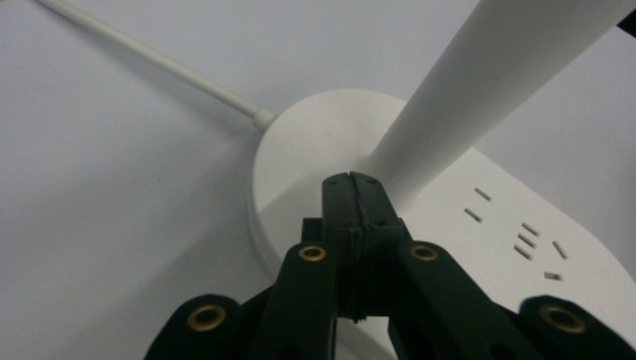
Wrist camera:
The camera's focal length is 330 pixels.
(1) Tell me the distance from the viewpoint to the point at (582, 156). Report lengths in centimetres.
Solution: 21.5 centimetres, roughly.
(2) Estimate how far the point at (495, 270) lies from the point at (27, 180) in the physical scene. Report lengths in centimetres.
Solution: Best guess: 18.7 centimetres.
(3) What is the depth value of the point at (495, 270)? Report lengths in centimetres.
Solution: Depth: 12.3 centimetres.
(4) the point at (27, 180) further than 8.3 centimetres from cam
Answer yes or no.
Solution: Yes
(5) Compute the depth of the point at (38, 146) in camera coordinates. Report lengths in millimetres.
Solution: The camera is 136 millimetres from the point at (38, 146).
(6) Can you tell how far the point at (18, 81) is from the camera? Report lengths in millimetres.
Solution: I'd say 148 millimetres.
